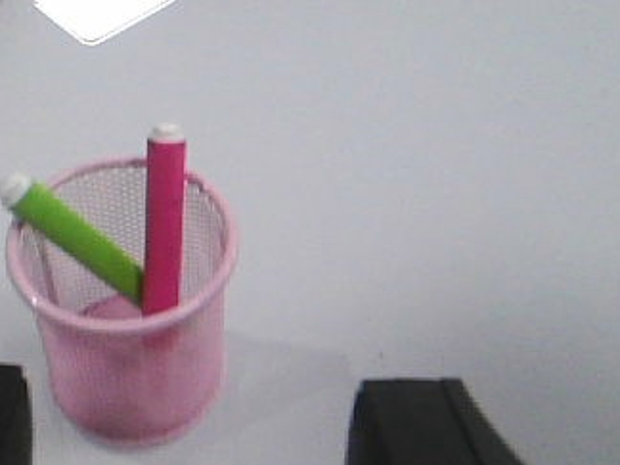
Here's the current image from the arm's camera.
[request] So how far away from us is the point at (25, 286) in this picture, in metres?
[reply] About 0.333 metres.
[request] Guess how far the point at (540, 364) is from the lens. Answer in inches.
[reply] 17.8 inches.
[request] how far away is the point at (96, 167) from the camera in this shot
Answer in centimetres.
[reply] Somewhere near 37.7 centimetres.
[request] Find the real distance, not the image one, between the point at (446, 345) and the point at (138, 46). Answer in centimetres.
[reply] Just about 26.9 centimetres.
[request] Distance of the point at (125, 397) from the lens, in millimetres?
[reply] 374 millimetres.
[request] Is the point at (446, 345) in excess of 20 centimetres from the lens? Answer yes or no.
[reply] Yes
